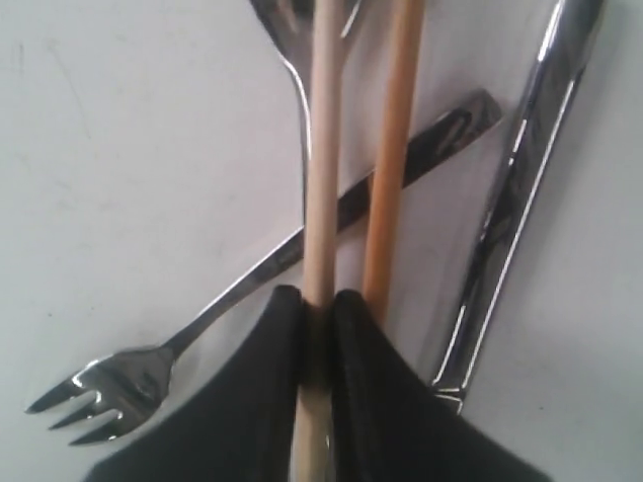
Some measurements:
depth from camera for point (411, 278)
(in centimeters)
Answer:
It's roughly 13.8cm from the lens.
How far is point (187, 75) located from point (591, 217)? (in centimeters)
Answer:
Somewhere around 11.2cm.
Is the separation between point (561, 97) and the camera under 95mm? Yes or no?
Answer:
no
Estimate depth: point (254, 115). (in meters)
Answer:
0.124m, roughly.
